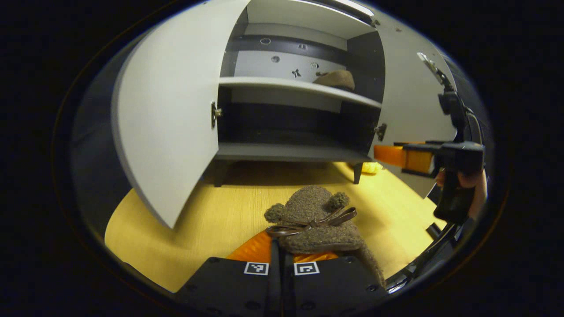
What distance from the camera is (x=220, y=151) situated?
0.32 meters

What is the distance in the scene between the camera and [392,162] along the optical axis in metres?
0.24

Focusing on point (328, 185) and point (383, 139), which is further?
point (328, 185)

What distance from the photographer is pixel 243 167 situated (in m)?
0.48

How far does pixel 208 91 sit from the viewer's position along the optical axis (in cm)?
20.3

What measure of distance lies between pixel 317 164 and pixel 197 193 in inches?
17.73

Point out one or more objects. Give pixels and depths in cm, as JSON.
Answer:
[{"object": "wooden floor", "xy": [212, 219], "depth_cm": 26.8}]

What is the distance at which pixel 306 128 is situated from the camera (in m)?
0.58

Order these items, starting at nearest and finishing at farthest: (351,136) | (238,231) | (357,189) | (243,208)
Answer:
(238,231) → (243,208) → (357,189) → (351,136)

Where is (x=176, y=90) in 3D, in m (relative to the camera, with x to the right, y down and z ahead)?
(-0.121, -0.093, 0.107)

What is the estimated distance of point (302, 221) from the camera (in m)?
0.12

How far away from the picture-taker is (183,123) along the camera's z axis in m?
0.14

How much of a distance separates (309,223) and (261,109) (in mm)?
510

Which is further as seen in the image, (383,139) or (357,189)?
(357,189)

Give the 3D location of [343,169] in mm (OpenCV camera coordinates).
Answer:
(252, 35, 543)

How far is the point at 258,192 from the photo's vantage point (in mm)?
380

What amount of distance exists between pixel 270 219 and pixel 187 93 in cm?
20.5

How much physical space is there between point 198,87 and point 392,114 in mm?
462
